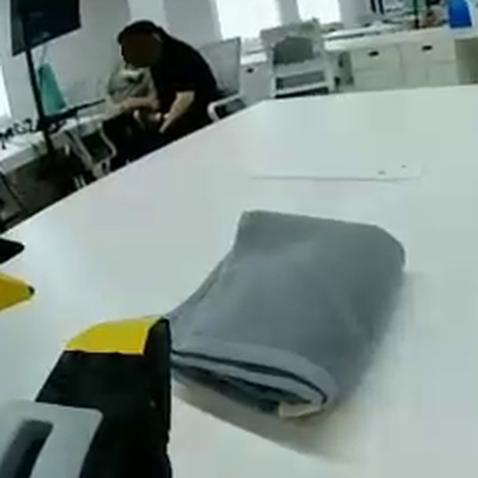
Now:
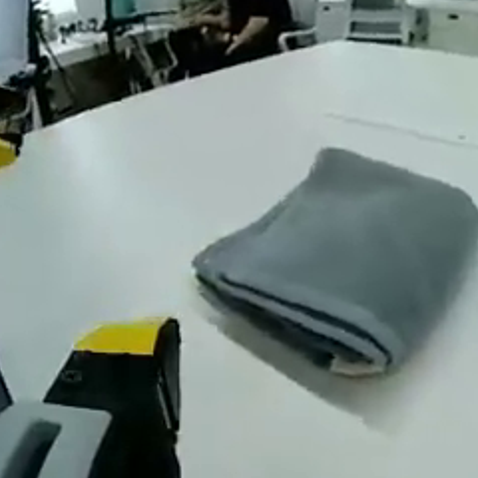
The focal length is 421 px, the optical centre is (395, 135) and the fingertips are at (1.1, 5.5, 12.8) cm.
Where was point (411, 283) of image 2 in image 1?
[340, 323]
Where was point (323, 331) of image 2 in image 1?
[265, 382]
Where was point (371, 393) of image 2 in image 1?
[315, 430]
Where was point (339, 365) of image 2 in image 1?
[284, 410]
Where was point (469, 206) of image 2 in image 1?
[387, 239]
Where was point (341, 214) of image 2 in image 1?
[269, 271]
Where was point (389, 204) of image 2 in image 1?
[311, 253]
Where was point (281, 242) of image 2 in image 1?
[219, 308]
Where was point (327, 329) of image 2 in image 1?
[268, 379]
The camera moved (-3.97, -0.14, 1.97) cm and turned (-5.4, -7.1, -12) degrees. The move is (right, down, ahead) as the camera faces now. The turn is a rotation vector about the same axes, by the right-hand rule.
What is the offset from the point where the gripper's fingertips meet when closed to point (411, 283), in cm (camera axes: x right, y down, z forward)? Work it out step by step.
Match in image 1: (340, 323)
Lens distortion: too large to triangulate
Estimated depth ≈ 25.7 cm
Right of the camera ≈ 1.0 cm
Down from the camera ≈ 9.5 cm
Offset = (right, down, depth) - fingertips = (1.0, 9.5, 25.7) - (1.1, 5.5, 12.8) = (-0.1, 4.0, 12.9) cm
Would the fingertips close on that exact spot? no
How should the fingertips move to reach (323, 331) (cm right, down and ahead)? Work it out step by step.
Match in image 1: (265, 382)
Lens distortion: too large to triangulate
Estimated depth ≈ 21.8 cm
Right of the camera ≈ -4.1 cm
Down from the camera ≈ 11.1 cm
Offset = (right, down, depth) - fingertips = (-4.1, 11.1, 21.8) - (1.1, 5.5, 12.8) = (-5.2, 5.6, 9.0) cm
Would the fingertips close on that exact spot? no
